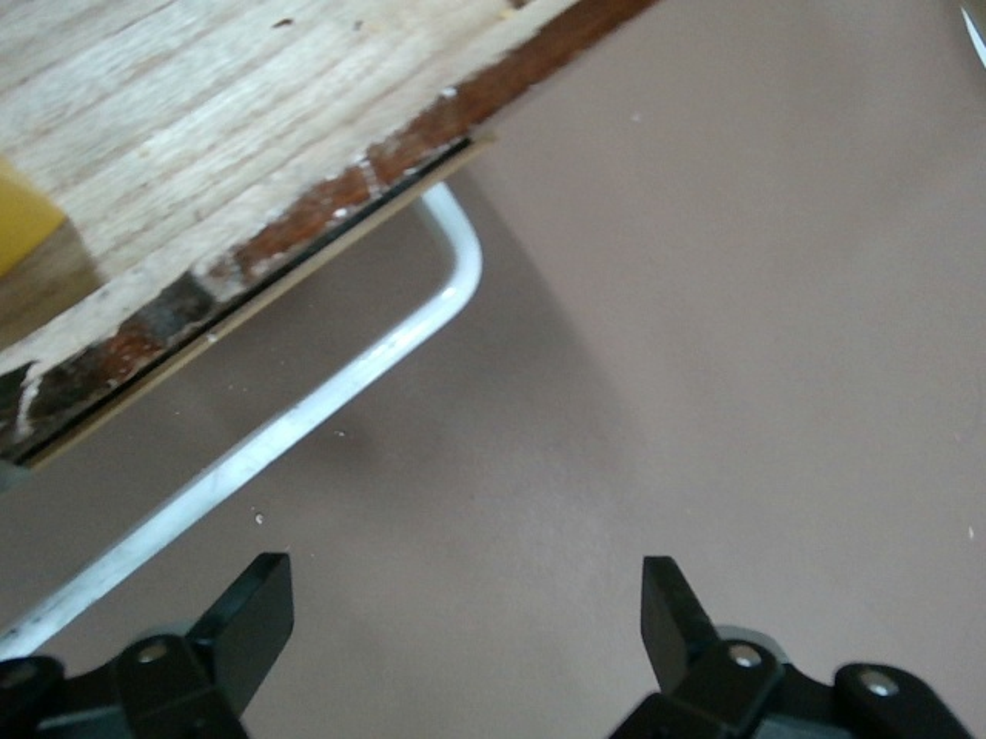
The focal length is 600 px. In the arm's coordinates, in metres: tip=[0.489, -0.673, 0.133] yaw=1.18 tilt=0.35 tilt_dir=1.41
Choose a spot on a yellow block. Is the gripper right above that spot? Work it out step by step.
Yellow block: at (28, 216)
Spot straight below the gripper: (383, 499)
Error right in the picture ≈ -0.103 m
Error up in the picture ≈ 0.103 m
Picture right, in the arm's axes = (cos(yaw), sin(yaw)) = (cos(1.18), sin(1.18)) = (0.381, 0.925)
Picture up, in the arm's axes = (-sin(yaw), cos(yaw)) = (-0.925, 0.381)
Move = error right * picture right + error up * picture up = -0.103 * (0.381, 0.925) + 0.103 * (-0.925, 0.381) = (-0.135, -0.056) m
New position = tip + move = (0.489, -0.673) + (-0.135, -0.056) = (0.354, -0.729) m
Distance to move = sqrt((-0.135)^2 + (-0.056)^2) = 0.146 m
Lined up (within 0.02 m)? 0.146 >= 0.02, so no
